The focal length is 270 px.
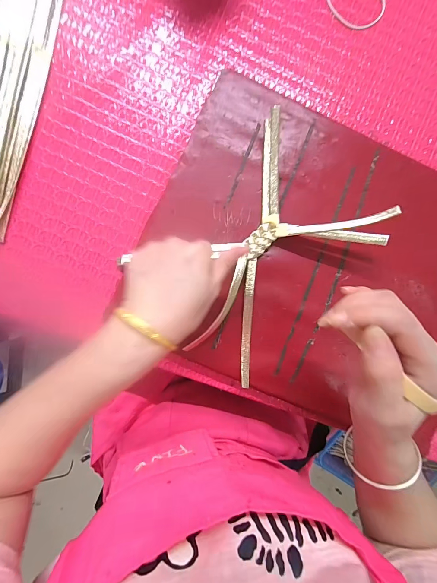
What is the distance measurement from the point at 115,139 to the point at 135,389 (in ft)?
1.108

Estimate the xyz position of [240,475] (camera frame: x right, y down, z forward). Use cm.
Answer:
(1.8, 15.5, 22.7)

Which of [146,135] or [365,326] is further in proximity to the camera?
[146,135]

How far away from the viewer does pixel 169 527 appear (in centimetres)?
18.3

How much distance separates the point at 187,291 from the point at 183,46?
0.990 feet

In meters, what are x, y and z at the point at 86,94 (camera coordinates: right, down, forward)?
(-0.148, -0.220, 0.302)

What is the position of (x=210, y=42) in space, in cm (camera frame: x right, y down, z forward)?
(-0.9, -28.5, 31.0)

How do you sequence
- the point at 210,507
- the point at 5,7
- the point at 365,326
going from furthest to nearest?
the point at 5,7, the point at 210,507, the point at 365,326

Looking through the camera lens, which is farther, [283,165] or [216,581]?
[283,165]

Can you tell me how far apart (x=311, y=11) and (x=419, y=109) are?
173mm

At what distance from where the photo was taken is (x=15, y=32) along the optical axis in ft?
0.936

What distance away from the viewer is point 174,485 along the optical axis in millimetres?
220

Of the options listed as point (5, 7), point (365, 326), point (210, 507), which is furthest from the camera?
point (5, 7)

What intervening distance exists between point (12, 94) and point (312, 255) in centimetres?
37.1

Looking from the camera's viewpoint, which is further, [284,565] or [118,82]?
[118,82]

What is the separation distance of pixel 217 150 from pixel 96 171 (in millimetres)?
139

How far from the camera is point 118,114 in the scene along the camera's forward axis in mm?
307

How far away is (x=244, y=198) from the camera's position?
297 millimetres

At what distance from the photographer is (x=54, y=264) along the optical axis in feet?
1.010

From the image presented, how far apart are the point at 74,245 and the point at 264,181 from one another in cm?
22.5

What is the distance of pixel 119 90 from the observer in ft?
1.006

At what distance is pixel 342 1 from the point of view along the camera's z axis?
317 mm

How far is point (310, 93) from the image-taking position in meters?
0.319
